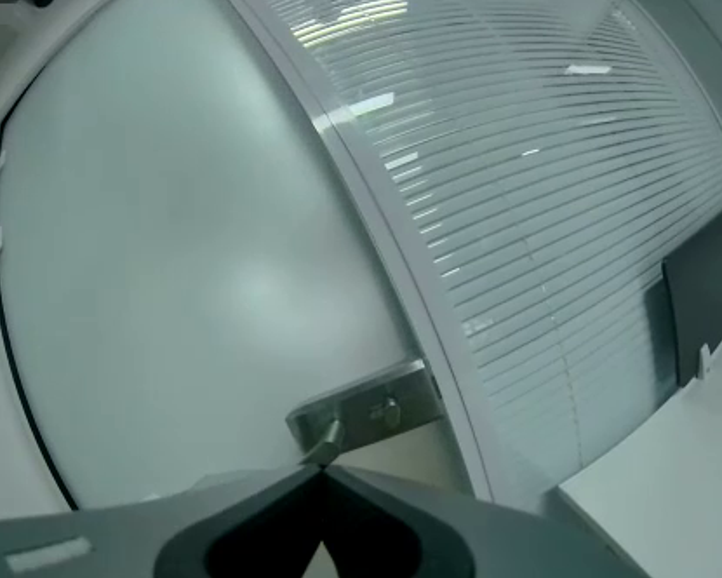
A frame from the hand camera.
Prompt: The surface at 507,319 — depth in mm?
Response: about 330 millimeters

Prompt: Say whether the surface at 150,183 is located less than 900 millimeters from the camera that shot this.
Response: yes

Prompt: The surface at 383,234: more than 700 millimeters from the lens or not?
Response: no

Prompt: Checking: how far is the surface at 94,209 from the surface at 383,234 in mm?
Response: about 522 millimeters

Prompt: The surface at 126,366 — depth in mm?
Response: about 321 millimeters

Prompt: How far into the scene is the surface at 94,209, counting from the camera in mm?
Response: about 347 millimeters

